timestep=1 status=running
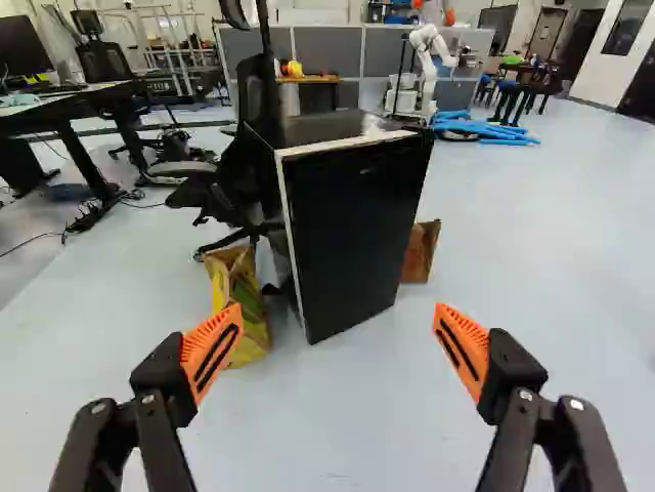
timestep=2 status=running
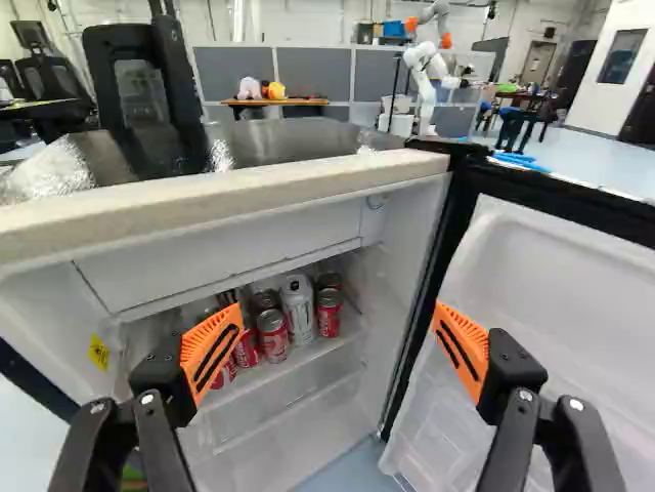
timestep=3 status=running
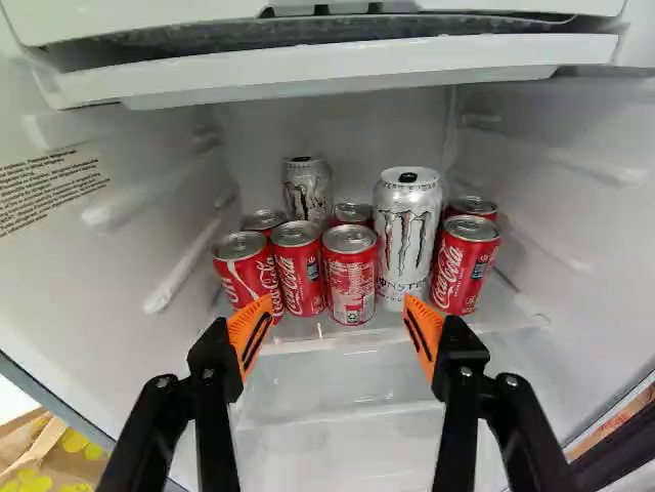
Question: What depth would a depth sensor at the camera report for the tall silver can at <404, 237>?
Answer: 9 inches

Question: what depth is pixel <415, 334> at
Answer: 6 inches

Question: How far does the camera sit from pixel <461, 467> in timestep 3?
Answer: 3 inches

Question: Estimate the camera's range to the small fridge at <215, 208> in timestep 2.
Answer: 7 inches

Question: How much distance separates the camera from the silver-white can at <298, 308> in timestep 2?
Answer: 18 inches

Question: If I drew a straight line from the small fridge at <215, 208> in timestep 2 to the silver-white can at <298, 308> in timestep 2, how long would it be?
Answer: 12 inches

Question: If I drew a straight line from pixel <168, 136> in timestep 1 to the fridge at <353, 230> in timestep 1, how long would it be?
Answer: 88 inches

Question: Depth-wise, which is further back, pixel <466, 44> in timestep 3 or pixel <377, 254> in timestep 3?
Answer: pixel <377, 254> in timestep 3

